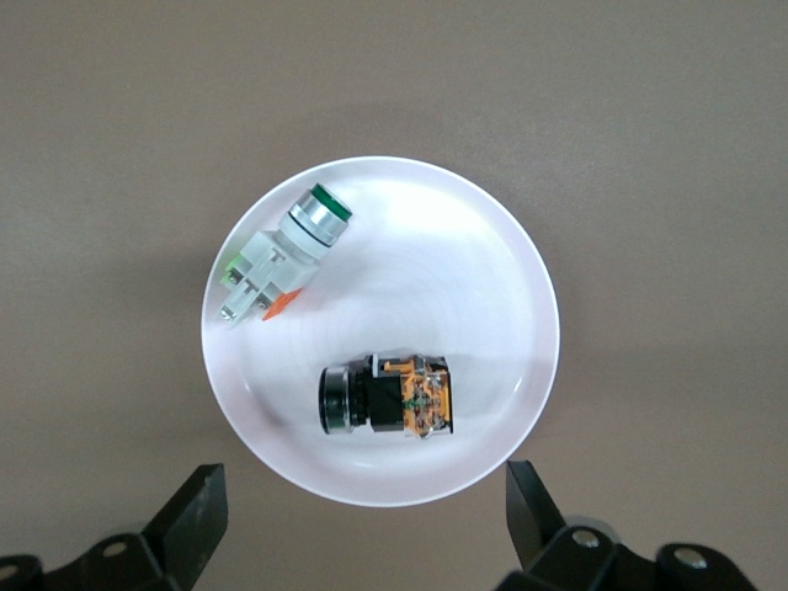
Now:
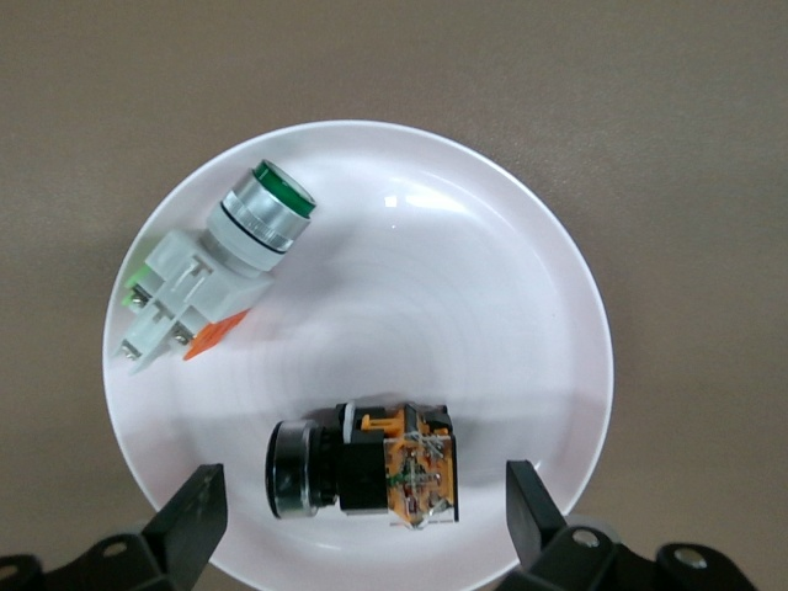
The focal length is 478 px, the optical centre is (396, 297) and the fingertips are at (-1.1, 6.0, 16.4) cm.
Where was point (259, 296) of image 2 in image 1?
[310, 278]
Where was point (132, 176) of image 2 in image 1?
[219, 195]
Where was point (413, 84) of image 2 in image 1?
[418, 128]
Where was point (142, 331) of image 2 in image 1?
[236, 300]
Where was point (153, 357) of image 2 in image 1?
[243, 318]
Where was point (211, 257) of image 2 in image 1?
[282, 250]
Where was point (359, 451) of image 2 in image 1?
[383, 383]
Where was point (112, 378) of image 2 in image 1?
[212, 335]
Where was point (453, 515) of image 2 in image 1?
[449, 429]
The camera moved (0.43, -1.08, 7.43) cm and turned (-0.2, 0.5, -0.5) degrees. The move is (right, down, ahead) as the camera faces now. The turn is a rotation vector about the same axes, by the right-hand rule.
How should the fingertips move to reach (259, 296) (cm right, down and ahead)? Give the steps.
Same point in image 1: (310, 278)
Lens distortion: small
Without the rotation = (310, 278) rotated by (0.2, -0.5, 0.5) degrees = (306, 276)
Shift in x = 306 - 259 = 47 px
Pixels from centre = 306 - 396 = -90 px
Depth = (focal length · move right - pixels from centre · move ahead) / shift = (478 · 0.43 - (-90) · 7.43) / 47 = (205.54 - (-668.7)) / 47 = 874.24 / 47 = 18.6 cm
Right of the camera = (x - centre x) · depth / focal length = (259 - 396) · 18.6 / 478 = -5.3 cm
Down from the camera = (y - centre y) · depth / focal length = (296 - 297) · 18.6 / 478 = 0.0 cm
From the fingertips = (right, down, depth) - fingertips = (-5.3, 0.0, 18.6) - (-1.1, 6.0, 16.4) = (-4.2, -6.0, 2.2) cm
Would closing now pinch that exact spot? no
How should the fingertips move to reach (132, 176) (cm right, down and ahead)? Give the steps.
Same point in image 1: (219, 195)
Lens distortion: small
Without the rotation = (219, 195) rotated by (0.2, -0.5, 0.5) degrees = (215, 191)
Shift in x = 215 - 132 = 83 px
Pixels from centre = 215 - 396 = -181 px
Depth = (focal length · move right - pixels from centre · move ahead) / shift = (478 · 0.43 - (-181) · 7.43) / 83 = (205.54 - (-1344.83)) / 83 = 1550.37 / 83 = 18.7 cm
Right of the camera ≈ -10.5 cm
Down from the camera ≈ -4.8 cm
From the fingertips = (right, down, depth) - fingertips = (-10.5, -4.8, 18.7) - (-1.1, 6.0, 16.4) = (-9.4, -10.8, 2.3) cm
Would closing now pinch that exact spot? no
